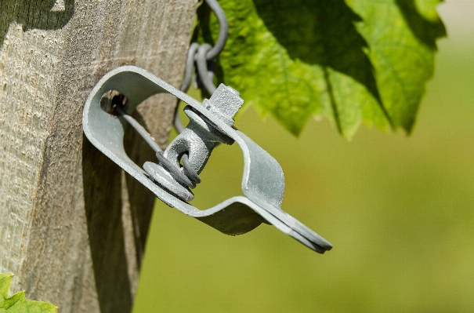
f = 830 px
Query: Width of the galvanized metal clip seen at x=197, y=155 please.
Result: It measures about 4.3 centimetres.
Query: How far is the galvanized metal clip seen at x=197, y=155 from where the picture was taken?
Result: Roughly 27.6 centimetres from the viewpoint.
